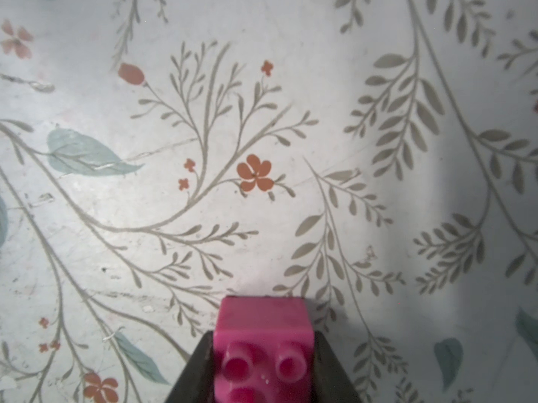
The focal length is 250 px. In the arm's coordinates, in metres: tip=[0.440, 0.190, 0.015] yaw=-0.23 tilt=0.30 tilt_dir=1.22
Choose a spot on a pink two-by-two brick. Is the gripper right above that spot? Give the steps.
Pink two-by-two brick: at (264, 356)
Going straight down, the gripper lands at: (267, 347)
Gap right in the picture ≈ -0.001 m
Gap up in the picture ≈ 0.008 m (measured in the arm's xy plane; from this camera angle, the point appears below the landing spot)
Picture right, in the arm's axes = (cos(yaw), sin(yaw)) = (cos(-0.23), sin(-0.23)) = (0.974, -0.228)
Picture up, in the arm's axes = (-sin(yaw), cos(yaw)) = (0.228, 0.974)
Move = gap right * picture right + gap up * picture up = -0.001 * (0.974, -0.228) + 0.008 * (0.228, 0.974) = (0.001, 0.008) m
Target = tip + move = (0.440, 0.190) + (0.001, 0.008) = (0.441, 0.198) m
Distance to move = sqrt(0.001^2 + 0.008^2) = 0.008 m
Lined up (within 0.02 m)? 0.008 < 0.02, so yes
